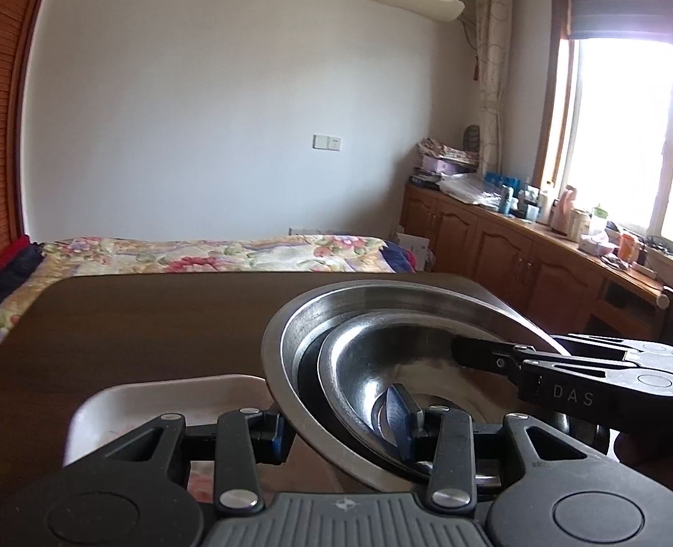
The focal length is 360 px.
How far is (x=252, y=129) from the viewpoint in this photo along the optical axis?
197.4cm

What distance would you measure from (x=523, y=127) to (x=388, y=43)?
3.274ft

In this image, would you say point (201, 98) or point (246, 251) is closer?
point (246, 251)

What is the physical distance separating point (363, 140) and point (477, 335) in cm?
219.3

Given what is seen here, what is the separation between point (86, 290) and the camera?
1.300 ft

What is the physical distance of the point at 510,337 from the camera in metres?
0.20

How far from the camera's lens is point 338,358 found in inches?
6.56

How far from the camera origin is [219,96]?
1.84m

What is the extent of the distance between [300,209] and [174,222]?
2.601 feet

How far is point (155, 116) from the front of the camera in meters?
1.75

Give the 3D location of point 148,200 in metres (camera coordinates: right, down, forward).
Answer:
(-1.117, -0.461, 1.919)

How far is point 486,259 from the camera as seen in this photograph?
5.543ft

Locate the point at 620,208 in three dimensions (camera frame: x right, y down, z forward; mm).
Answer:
(1420, -374, 1384)

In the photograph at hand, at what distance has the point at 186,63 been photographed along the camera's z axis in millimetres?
1690

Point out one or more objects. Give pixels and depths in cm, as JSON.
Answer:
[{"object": "floral cover", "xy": [223, 255], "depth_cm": 131.5}, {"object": "dark wooden table", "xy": [151, 323], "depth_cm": 35.1}, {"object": "wide steel bowl", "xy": [392, 299], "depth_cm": 21.1}, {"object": "white dish", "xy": [151, 400], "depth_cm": 21.4}, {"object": "smaller steel bowl", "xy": [368, 357], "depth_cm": 18.9}]

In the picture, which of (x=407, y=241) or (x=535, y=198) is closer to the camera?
(x=535, y=198)

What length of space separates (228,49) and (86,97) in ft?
2.90

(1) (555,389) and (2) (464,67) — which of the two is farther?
(2) (464,67)
